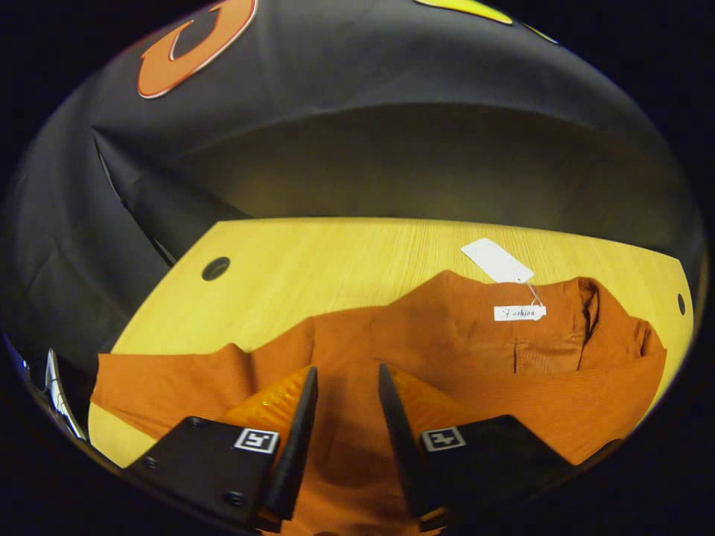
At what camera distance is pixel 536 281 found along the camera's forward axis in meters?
0.217

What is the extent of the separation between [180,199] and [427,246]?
505mm

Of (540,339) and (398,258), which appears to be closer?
(540,339)

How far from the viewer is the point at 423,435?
0.062 meters

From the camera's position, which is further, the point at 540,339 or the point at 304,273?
the point at 304,273

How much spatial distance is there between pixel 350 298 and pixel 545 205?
30.0 centimetres

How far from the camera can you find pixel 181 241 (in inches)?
19.77

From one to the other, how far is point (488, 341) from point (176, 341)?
345mm

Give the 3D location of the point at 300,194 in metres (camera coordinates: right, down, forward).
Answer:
(-0.087, -0.129, 0.347)

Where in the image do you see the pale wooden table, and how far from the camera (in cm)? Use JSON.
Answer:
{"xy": [316, 260], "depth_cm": 30.0}

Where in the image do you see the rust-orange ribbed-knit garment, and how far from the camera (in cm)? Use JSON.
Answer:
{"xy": [465, 358], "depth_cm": 16.2}

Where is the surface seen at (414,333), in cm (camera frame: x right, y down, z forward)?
(4.7, 6.1, 18.6)

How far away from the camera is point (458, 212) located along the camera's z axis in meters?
0.305

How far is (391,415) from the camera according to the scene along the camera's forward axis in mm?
87

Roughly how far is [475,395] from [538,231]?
0.942 feet

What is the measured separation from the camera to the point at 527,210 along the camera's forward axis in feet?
0.858

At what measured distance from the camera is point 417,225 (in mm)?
325

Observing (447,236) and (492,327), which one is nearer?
(492,327)

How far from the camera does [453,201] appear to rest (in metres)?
0.293
